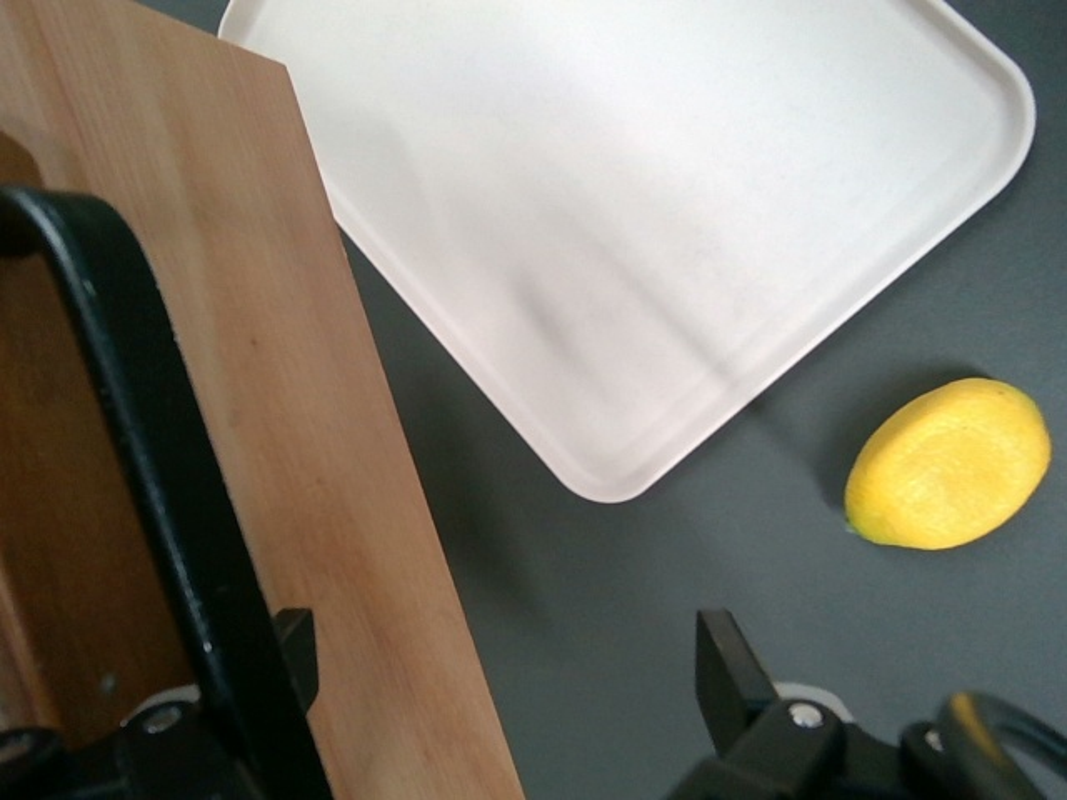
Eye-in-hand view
[INFO] the lemon est. width: 2.2 inches.
[INFO] real distance the thin dark bar handle at [105, 279] to the lemon at [946, 470]: 11.0 inches.
[INFO] camera range to the thin dark bar handle at [105, 279]: 3.8 inches.
